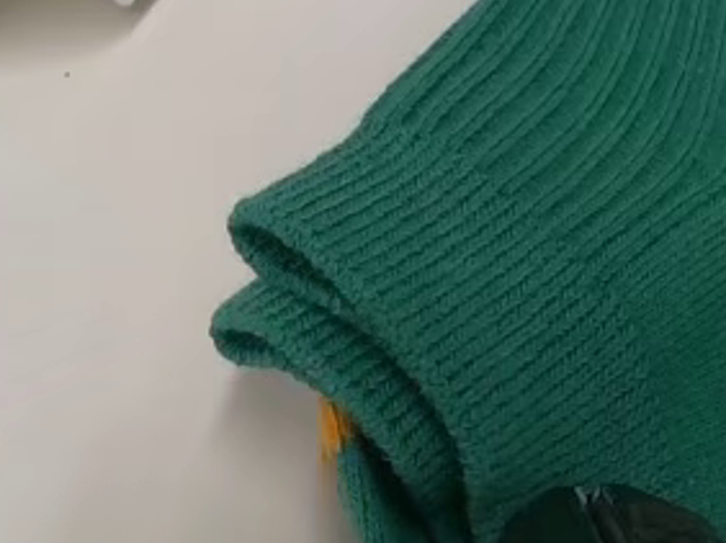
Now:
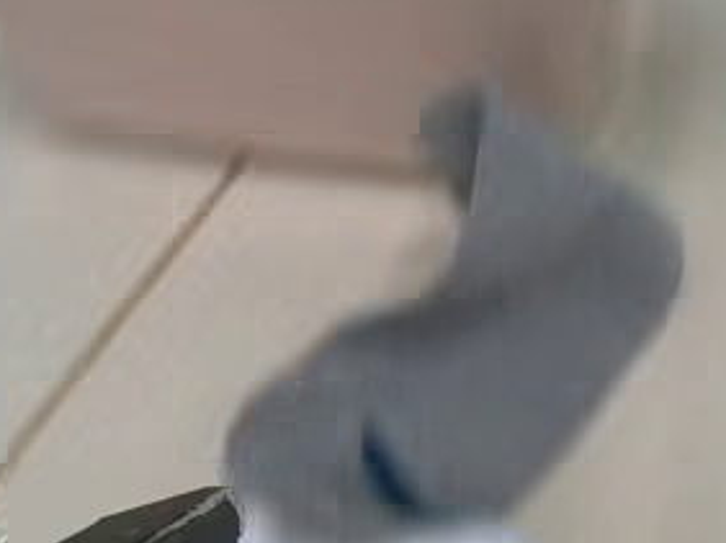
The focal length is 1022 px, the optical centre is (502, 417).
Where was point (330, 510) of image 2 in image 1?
out of view
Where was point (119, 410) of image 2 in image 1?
out of view
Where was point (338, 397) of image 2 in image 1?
out of view
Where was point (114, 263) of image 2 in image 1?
out of view
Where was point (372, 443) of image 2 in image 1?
out of view
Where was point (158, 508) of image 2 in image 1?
on the gripper
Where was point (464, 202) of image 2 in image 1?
out of view
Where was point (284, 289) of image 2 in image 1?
out of view
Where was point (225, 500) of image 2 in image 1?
on the gripper
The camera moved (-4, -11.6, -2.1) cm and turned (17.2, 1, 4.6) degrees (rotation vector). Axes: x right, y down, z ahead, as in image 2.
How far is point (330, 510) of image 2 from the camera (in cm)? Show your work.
Match in image 1: out of view, so can't triangulate
Estimated depth ~ 24.3 cm
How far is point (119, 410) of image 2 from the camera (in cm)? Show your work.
Match in image 1: out of view, so can't triangulate
Estimated depth ~ 28.1 cm
